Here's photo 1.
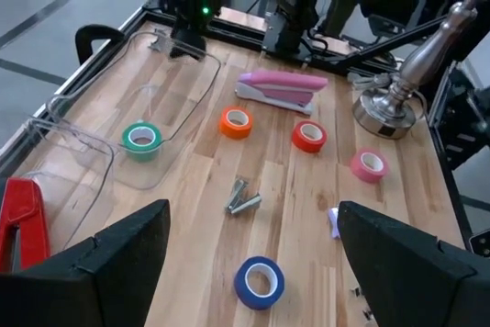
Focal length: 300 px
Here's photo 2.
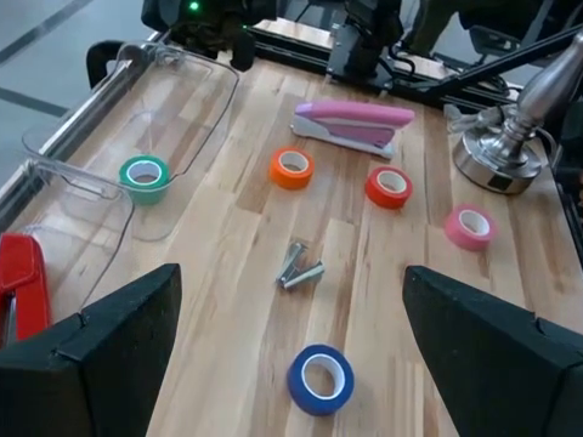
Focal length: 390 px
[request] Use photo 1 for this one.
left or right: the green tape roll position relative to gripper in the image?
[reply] Left.
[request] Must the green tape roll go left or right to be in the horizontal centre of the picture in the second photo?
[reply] Right.
